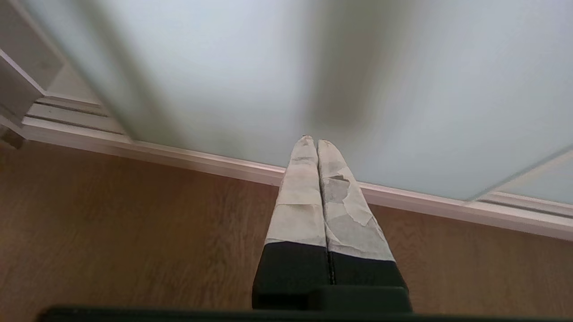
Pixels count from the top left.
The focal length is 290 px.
In this picture, how far from the camera is point (96, 127), in millimeters? Answer: ~775 mm
What depth would a depth sensor at the camera report for point (241, 102), in millimeters? Answer: ~524 mm
Give me the direct distance from point (88, 53) to point (241, 102). I need it in millimeters. Answer: ~265 mm
Compared with point (238, 129), is point (496, 72) farther from the camera? Answer: no
How much extra depth does point (232, 135) have over point (88, 53), in millimeters? Answer: ~166 mm
is the camera less than 300 mm away from point (186, 298) Answer: no
Could you tell me how far apart point (96, 127) and point (496, 72) really are, in millimeters? Answer: ~895 mm
What is the direct line distance between point (186, 298) and point (232, 135), in millimeters? Answer: ~372 mm
